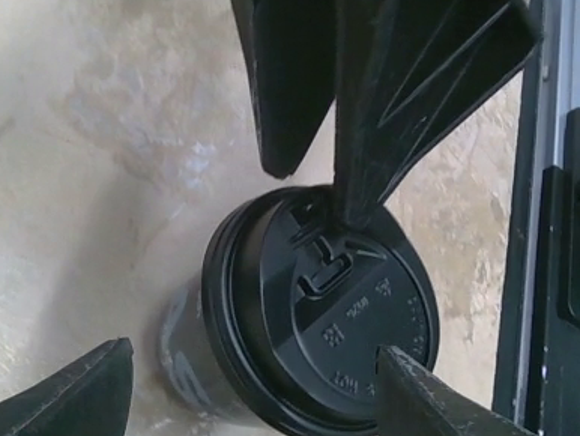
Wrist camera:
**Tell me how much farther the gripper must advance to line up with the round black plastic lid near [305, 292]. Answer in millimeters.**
32

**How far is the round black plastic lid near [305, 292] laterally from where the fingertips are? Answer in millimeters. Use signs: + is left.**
-15

